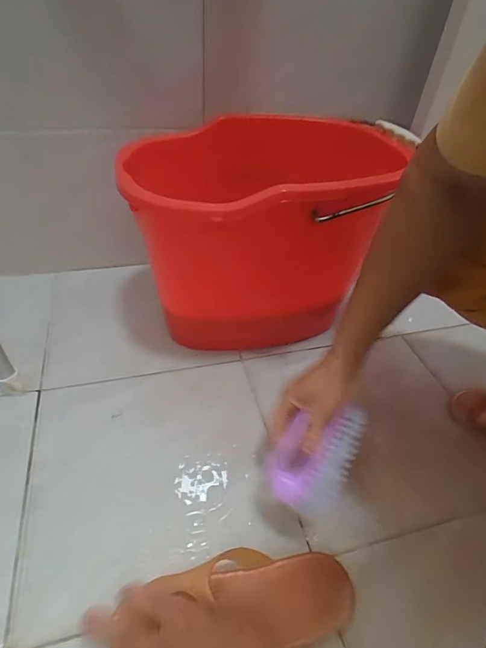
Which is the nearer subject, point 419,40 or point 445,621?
point 445,621

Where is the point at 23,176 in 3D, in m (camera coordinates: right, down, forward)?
(-0.384, -0.258, 0.666)

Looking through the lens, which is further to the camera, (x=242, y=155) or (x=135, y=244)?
(x=135, y=244)

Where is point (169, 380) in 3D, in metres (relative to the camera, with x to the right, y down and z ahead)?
(-0.113, 0.087, 0.585)

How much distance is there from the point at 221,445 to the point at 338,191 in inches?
13.50

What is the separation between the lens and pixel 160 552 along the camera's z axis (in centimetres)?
40.9

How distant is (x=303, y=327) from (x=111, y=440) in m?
0.351

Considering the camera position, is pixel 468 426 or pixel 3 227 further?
pixel 3 227

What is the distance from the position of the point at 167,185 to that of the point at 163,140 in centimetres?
8.4

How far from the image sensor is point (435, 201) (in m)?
0.334

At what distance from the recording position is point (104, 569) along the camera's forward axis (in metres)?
0.394

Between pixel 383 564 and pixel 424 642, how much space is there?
0.070 metres

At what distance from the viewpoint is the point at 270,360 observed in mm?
625

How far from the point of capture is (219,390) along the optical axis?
1.883ft

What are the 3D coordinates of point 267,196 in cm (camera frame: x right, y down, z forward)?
(2.6, -13.5, 40.4)

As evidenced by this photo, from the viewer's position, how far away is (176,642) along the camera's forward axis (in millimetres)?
276

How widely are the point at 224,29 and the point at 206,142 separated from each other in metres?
0.145

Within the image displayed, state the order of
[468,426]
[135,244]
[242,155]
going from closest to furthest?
[468,426] → [242,155] → [135,244]

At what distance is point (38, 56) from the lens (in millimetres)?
461

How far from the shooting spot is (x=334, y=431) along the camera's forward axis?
0.408 m

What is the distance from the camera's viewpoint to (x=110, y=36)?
412 mm

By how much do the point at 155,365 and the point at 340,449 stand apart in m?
0.322

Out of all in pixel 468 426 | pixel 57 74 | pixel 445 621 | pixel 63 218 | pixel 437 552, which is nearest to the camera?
pixel 445 621
